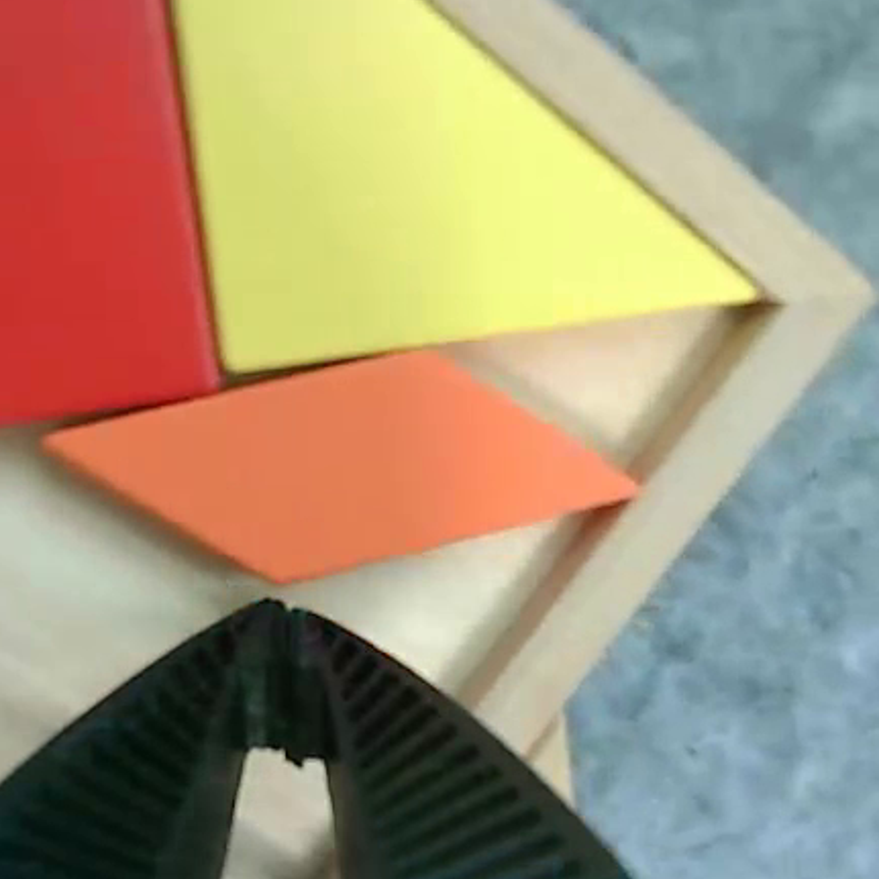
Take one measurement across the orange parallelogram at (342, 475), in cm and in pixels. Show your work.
Physical span ≈ 2.5 cm
Endpoints: (317, 370), (363, 563)
Apparent span = √((363 - 317)² + (563 - 370)²) = 198 px
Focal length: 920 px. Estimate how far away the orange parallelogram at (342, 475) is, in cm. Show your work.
Distance = focal length · physical span / apparent span = 920 · 2.5 / 198 = 11.6 cm
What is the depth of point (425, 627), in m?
0.125
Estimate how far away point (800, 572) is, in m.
0.134
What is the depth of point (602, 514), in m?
0.123
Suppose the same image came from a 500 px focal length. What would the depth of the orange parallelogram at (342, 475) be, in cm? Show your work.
Distance = focal length · physical span / apparent span = 500 · 2.5 / 198 = 6.3 cm
